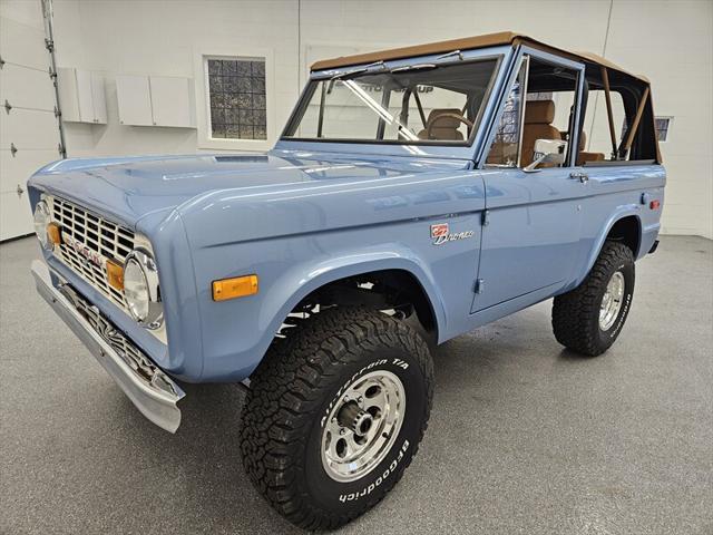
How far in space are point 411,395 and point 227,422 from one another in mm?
1032

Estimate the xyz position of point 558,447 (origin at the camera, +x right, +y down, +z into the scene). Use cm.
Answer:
(94, 84, 215)

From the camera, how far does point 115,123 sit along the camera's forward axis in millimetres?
7695

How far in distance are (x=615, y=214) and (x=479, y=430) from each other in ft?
5.07

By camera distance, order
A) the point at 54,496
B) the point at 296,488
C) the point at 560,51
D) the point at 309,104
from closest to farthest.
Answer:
the point at 296,488
the point at 54,496
the point at 560,51
the point at 309,104

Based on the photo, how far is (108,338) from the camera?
1.59 meters

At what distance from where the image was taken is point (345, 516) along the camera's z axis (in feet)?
5.35

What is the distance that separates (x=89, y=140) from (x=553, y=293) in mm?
7895

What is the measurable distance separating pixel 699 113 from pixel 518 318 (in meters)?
6.43

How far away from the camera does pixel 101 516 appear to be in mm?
1685

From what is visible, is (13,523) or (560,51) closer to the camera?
(13,523)

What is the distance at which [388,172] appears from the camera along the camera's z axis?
5.87 ft

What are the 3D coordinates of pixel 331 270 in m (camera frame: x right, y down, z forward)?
(-0.08, 0.01, 1.41)

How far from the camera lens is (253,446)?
57.7 inches

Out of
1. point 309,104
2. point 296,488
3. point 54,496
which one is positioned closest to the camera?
point 296,488

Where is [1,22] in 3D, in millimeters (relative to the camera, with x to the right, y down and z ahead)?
(-4466, -3078, 5816)

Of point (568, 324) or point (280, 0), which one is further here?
point (280, 0)

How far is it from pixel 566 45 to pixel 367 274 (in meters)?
7.54

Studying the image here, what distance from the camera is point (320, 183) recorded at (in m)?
1.48

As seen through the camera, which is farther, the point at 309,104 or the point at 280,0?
the point at 280,0

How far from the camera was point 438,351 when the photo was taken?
3127mm

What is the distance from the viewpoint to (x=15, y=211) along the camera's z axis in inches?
252

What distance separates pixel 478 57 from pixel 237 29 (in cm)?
637
